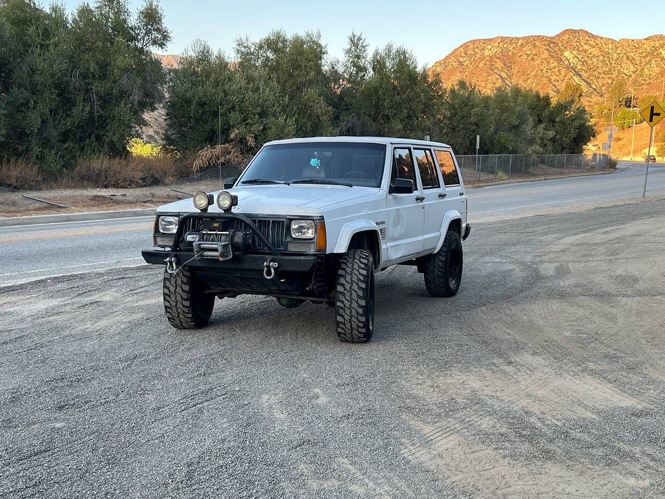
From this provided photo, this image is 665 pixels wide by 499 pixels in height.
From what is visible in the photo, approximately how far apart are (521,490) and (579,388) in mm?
1743

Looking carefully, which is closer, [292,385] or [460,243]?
[292,385]

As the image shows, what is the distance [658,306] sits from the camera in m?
7.51

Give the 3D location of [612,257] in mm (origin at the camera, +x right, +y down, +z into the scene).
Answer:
(4856, 131, 11227)

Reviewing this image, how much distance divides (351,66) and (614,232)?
89.9 ft

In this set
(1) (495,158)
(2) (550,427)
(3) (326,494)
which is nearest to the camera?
(3) (326,494)

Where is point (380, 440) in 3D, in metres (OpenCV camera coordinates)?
(0.28, 1.12, 3.82)

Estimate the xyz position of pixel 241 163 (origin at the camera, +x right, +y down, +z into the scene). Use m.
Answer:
(-4.06, -3.81, 28.88)

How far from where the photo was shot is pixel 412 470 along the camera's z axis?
136 inches

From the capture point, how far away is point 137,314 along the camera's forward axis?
22.6 ft

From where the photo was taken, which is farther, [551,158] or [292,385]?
[551,158]

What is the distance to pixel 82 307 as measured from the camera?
721 cm

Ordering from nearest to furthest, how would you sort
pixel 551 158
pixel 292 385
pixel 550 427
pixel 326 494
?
1. pixel 326 494
2. pixel 550 427
3. pixel 292 385
4. pixel 551 158

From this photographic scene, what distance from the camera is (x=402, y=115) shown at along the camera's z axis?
127 ft

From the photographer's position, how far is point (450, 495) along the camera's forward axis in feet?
10.5

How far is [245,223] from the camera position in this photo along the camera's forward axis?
5418 mm

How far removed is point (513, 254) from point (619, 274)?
2.20 meters

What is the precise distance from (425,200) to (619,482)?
448 centimetres

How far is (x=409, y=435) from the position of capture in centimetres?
388

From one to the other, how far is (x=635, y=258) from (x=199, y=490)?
9.78m

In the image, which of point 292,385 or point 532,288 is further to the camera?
point 532,288

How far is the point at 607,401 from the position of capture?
4473mm

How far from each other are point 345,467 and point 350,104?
37014mm
